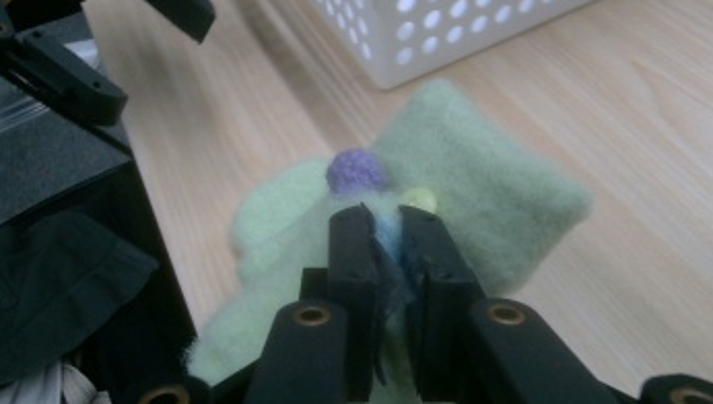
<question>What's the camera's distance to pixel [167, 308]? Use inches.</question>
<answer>11.0</answer>
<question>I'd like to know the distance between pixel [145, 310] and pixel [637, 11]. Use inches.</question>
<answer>13.7</answer>
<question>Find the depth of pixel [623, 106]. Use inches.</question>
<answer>9.1</answer>
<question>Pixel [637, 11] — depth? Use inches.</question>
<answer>10.5</answer>
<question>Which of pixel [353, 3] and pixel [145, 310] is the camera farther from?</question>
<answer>pixel [145, 310]</answer>
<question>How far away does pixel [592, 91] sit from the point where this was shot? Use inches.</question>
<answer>9.4</answer>
